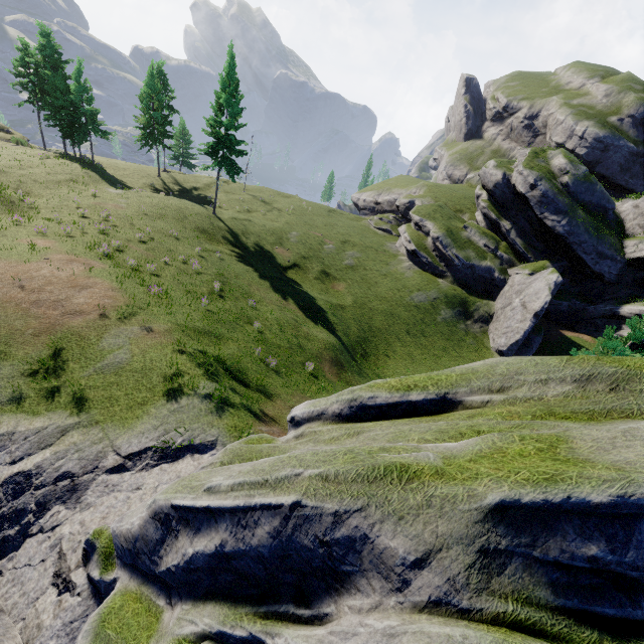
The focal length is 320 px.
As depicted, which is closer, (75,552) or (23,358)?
(75,552)

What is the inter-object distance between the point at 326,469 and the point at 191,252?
2694 cm

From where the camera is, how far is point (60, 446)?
1028 centimetres

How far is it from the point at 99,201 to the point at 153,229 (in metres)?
6.40

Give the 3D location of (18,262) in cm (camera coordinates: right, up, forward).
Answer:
(-1591, 314, 1689)

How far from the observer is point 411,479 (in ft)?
11.1

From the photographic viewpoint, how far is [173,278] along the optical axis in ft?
73.6

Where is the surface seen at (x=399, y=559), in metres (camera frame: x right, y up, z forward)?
(0.76, -2.33, 3.15)

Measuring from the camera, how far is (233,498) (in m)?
4.41

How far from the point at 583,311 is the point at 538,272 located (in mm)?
6497

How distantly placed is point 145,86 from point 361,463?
5238cm

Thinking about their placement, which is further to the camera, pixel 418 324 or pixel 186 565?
pixel 418 324

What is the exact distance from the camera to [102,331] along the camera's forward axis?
13.8 meters

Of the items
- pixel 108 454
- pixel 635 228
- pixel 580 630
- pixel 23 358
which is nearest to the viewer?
pixel 580 630

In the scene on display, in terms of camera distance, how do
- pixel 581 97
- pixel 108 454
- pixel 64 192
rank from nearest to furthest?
pixel 108 454
pixel 64 192
pixel 581 97

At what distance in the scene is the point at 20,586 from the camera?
8.09m

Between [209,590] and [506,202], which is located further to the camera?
[506,202]

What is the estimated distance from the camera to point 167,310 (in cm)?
1700

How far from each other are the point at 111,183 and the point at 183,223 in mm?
11911

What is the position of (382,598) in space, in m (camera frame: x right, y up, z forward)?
(0.61, -2.77, 3.23)

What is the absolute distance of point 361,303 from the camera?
110ft

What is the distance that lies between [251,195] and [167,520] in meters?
50.9

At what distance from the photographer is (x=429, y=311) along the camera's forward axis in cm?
3447
